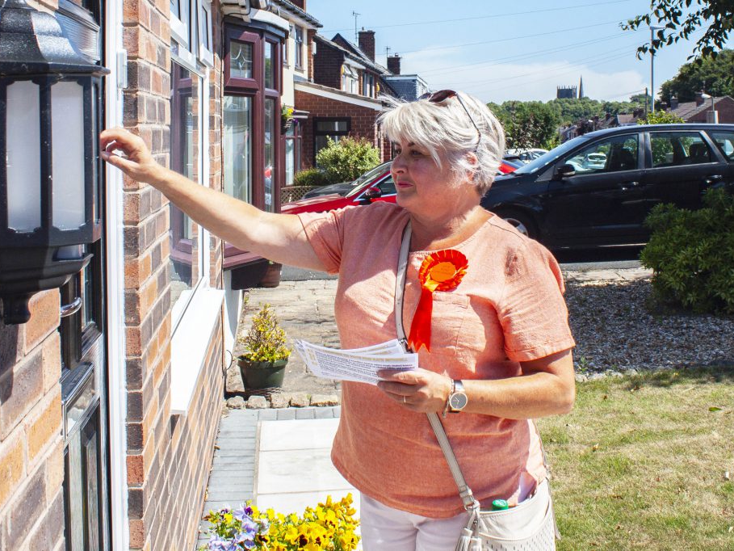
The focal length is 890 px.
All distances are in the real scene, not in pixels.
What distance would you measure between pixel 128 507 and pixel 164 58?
5.05 feet

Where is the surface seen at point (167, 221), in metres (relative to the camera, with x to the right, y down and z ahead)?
(-0.73, -0.20, 3.26)

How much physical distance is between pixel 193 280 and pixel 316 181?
2314 cm

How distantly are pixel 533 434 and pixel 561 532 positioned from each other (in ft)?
7.41

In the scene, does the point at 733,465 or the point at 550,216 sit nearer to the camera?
the point at 733,465

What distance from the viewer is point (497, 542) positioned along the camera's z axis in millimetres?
2360

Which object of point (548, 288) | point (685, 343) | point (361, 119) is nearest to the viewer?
point (548, 288)

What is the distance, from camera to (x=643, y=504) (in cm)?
482

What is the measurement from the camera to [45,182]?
3.85ft

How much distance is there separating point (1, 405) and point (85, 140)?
38 cm

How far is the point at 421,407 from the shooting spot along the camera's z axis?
2.16 m

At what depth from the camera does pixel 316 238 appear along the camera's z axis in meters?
2.55

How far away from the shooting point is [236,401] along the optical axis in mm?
6932

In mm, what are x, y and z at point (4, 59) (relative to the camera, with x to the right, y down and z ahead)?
(-464, -277, 1150)

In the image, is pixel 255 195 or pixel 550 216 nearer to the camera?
pixel 255 195

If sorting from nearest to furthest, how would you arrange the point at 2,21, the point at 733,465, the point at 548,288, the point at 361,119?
the point at 2,21 < the point at 548,288 < the point at 733,465 < the point at 361,119

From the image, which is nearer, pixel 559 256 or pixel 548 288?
pixel 548 288

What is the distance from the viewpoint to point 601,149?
11.3 metres

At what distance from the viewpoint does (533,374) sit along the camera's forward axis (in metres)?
2.33

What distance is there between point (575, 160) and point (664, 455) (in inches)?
251

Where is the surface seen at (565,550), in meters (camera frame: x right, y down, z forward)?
(0.97, 1.35, 4.38)

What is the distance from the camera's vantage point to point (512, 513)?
2.39 meters

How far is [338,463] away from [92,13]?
4.63 feet
